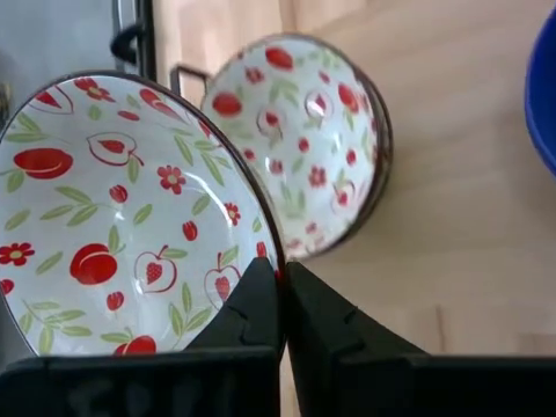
Can you see the patterned bowl? Return JSON.
Answer: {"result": true}
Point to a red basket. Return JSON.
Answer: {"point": null}
